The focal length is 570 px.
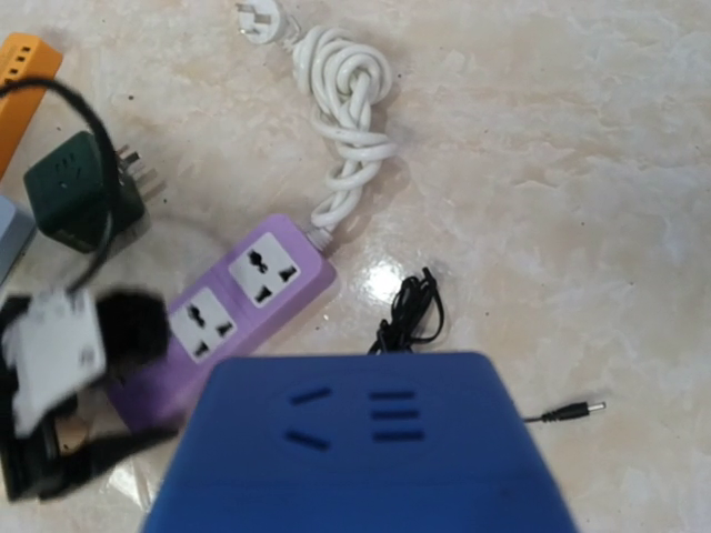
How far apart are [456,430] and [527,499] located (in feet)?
0.06

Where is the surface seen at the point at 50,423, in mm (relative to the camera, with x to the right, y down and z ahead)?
(-150, 79, 260)

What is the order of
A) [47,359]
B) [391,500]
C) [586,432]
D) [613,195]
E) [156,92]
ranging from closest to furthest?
[391,500], [47,359], [586,432], [613,195], [156,92]

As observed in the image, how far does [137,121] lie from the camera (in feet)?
1.36

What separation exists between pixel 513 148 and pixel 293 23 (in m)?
0.17

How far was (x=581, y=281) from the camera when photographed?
31.9 cm

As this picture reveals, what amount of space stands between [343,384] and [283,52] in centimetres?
35.4

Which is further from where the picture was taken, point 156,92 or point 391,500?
point 156,92

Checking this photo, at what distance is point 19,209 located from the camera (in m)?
0.40

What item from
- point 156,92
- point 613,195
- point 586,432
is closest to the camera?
point 586,432

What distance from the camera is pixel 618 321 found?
1.014 feet

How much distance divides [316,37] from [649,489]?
0.34 meters

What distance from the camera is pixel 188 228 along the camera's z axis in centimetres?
38.3

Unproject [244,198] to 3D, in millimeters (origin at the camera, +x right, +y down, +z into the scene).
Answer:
(-71, -46, 379)

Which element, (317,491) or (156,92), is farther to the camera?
(156,92)

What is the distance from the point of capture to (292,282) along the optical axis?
0.33 meters

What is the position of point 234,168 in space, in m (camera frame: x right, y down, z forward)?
(-0.080, -0.068, 0.386)

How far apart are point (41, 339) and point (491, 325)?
0.794 ft

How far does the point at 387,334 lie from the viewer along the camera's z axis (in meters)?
0.32

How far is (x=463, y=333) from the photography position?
0.33m

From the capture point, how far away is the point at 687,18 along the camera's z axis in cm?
34.1

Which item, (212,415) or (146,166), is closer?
(212,415)

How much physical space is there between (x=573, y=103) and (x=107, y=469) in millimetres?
352
